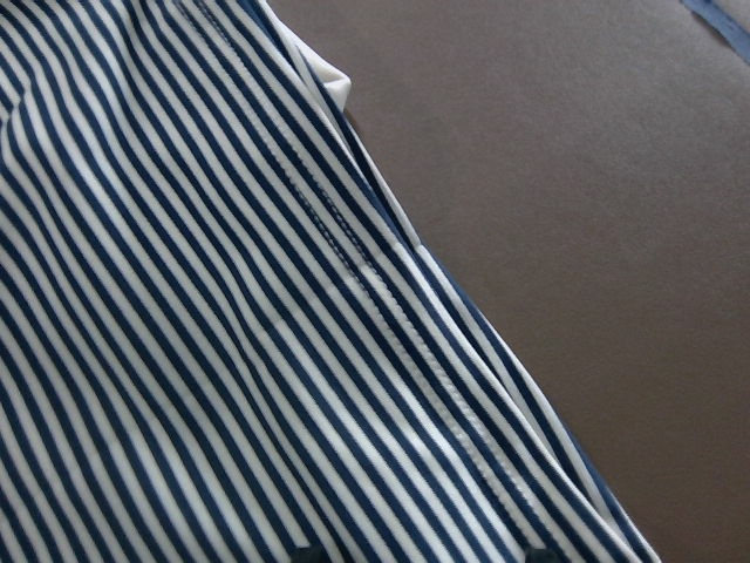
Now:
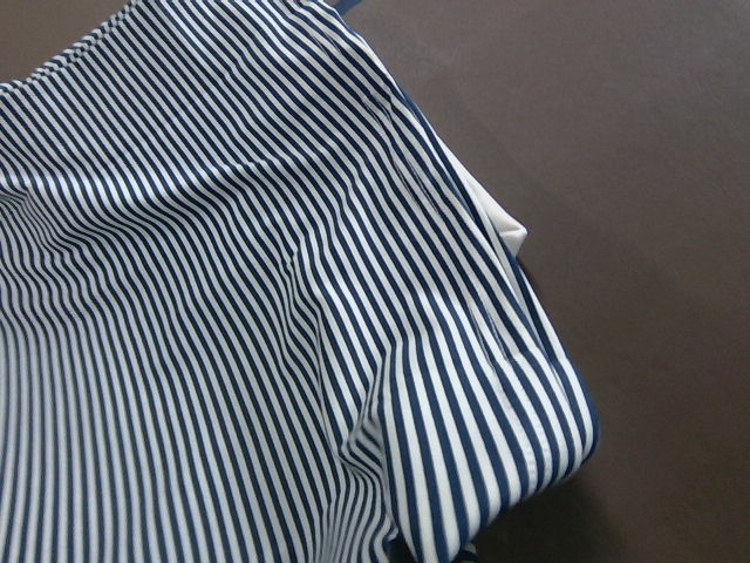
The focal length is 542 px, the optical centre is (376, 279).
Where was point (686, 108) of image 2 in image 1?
[635, 166]
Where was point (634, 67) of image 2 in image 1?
[562, 104]
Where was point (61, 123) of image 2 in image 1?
out of view
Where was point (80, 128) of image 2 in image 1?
out of view
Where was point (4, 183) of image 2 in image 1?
out of view
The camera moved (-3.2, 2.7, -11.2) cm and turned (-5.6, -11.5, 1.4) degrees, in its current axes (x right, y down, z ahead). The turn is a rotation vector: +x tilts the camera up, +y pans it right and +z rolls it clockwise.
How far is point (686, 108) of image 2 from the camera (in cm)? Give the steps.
Same point in image 1: (635, 166)
Lens distortion: small
Corrected for the turn = (635, 166) rotated by (5.6, 11.5, -1.4) degrees = (791, 81)
Parallax in x = 791 - 686 = 105 px
Pixels from centre = 791 - 376 = 415 px
Depth = (focal length * move right - pixels from centre * move ahead) / parallax = (542 * (-3.2) - 415 * (-11.2)) / 105 = (-1734.4 - (-4648)) / 105 = 2913.6 / 105 = 27.7 cm
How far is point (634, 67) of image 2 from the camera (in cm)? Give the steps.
Same point in image 1: (562, 104)
Lens distortion: small
Corrected for the turn = (562, 104) rotated by (5.6, 11.5, -1.4) degrees = (700, 16)
Parallax in x = 700 - 634 = 66 px
Pixels from centre = 700 - 376 = 324 px
Depth = (focal length * move right - pixels from centre * move ahead) / parallax = (542 * (-3.2) - 324 * (-11.2)) / 66 = (-1734.4 - (-3628.8)) / 66 = 1894.4 / 66 = 28.7 cm
